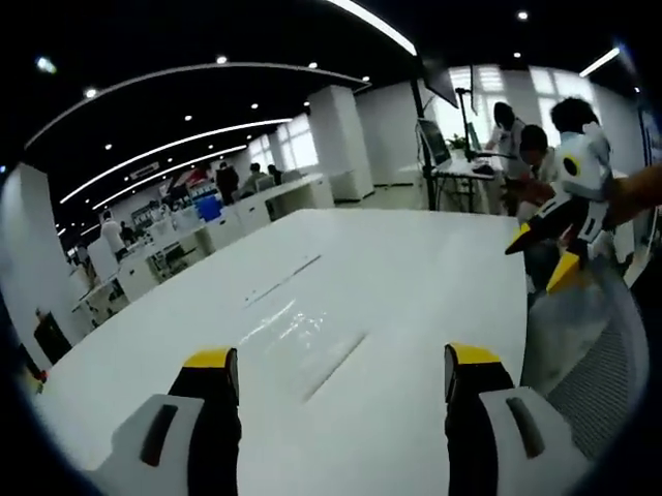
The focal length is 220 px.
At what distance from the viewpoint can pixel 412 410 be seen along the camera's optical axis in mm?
208

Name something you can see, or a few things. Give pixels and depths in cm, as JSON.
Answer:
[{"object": "counter", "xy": [413, 278], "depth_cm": 47.0}]

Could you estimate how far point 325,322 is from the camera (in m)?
0.406

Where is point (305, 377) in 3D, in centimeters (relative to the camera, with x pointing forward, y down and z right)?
(29.5, 20.1, -4.9)

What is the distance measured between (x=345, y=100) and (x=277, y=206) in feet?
9.429

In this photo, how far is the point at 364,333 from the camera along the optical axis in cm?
35.9

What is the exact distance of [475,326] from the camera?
0.979 feet

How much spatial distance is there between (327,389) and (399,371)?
107mm

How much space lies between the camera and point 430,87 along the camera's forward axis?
54.3 centimetres

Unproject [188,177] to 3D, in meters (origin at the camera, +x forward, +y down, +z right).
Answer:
(4.891, -1.994, -4.161)

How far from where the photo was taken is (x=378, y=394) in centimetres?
24.5

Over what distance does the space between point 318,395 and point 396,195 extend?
4502 mm

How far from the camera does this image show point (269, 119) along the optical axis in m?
5.043

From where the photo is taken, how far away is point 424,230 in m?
0.678

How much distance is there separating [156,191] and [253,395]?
674.8 centimetres

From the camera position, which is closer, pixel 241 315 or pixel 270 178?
pixel 241 315

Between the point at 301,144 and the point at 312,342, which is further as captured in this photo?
the point at 301,144
